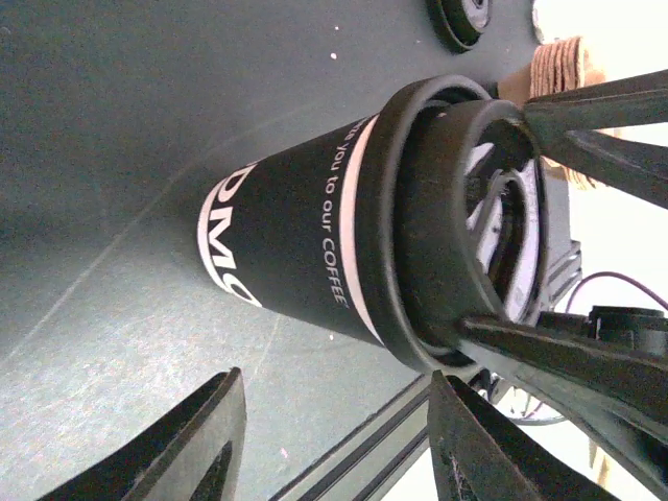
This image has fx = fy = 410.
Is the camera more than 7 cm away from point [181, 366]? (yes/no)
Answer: yes
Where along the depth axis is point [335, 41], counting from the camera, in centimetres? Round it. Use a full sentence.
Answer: Point [335, 41] appears at a camera distance of 23 cm.
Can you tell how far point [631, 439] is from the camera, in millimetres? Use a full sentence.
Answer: The z-distance from the camera to point [631, 439] is 91 mm.
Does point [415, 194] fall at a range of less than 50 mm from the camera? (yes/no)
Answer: no
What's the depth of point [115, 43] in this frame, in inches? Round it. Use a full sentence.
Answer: Point [115, 43] lies at roughly 6 in from the camera.
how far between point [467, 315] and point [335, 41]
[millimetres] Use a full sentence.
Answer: The segment joining point [467, 315] and point [335, 41] has a length of 197 mm.
